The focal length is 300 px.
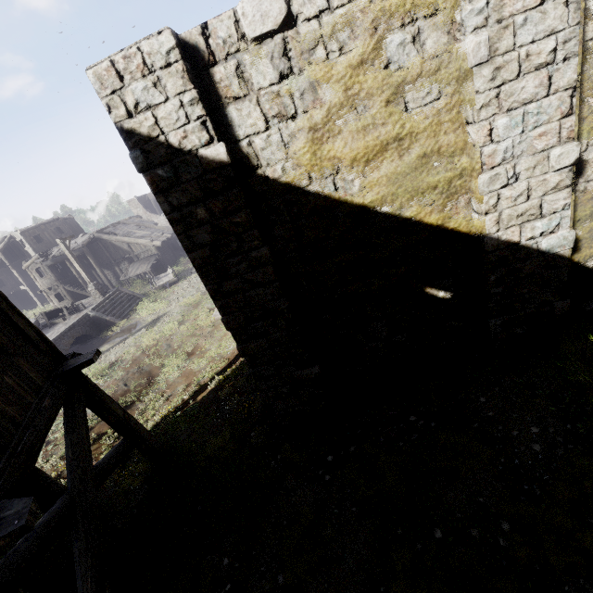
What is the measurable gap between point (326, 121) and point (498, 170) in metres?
2.59

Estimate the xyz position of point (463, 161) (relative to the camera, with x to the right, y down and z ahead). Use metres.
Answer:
(2.55, -2.06, 4.52)

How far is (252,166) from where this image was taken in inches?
182

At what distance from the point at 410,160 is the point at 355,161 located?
0.83 m

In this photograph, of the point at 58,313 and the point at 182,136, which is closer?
the point at 182,136

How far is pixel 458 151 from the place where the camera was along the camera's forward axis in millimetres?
4461

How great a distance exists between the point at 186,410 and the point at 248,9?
1019cm

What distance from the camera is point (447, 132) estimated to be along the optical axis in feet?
14.3

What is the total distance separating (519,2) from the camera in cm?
349

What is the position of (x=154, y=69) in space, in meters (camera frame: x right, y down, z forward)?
(-1.85, -2.96, 3.86)

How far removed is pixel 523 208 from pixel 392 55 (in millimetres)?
2948

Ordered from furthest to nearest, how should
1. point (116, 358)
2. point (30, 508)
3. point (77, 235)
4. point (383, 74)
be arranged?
point (77, 235)
point (116, 358)
point (383, 74)
point (30, 508)

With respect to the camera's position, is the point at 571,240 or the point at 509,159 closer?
the point at 509,159

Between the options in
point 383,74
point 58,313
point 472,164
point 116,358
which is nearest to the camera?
point 383,74

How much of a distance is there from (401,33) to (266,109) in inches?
78.7

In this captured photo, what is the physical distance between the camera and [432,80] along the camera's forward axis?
4062 millimetres

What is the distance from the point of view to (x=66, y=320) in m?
20.1

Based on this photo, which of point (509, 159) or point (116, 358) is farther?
point (116, 358)

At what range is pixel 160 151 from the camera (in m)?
4.30

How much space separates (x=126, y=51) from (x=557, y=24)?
5.33 metres

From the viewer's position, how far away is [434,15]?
3793 millimetres

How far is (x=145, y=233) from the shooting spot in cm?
3138

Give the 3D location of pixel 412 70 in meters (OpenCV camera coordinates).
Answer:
(1.58, -3.06, 4.02)
